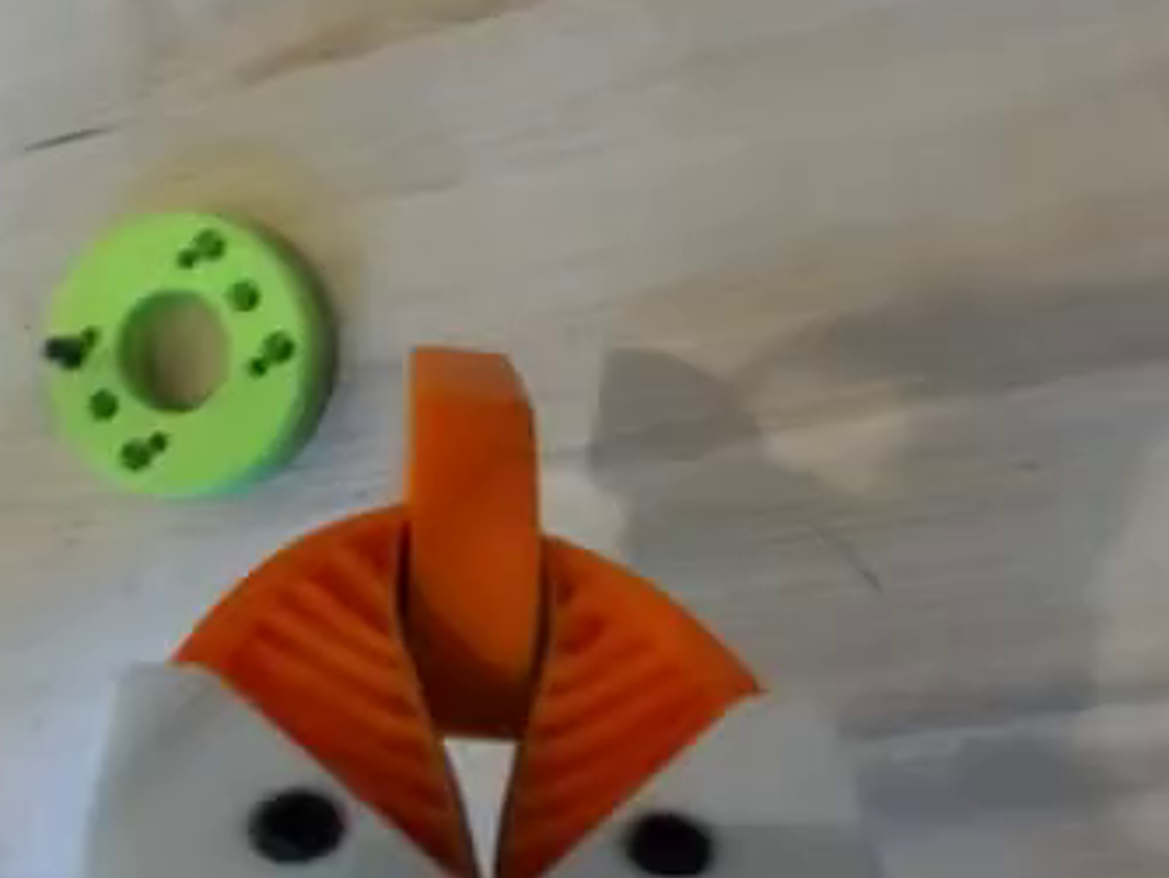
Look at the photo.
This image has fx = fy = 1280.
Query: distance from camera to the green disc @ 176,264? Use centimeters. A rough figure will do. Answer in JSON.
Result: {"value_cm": 39}
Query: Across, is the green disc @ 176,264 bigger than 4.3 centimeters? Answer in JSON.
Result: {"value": true}
